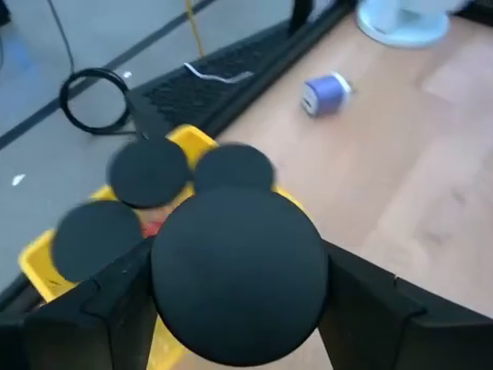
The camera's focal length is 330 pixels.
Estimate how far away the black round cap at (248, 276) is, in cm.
8.1
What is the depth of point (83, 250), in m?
0.161
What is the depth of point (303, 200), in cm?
28.4
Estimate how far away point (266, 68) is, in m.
0.347
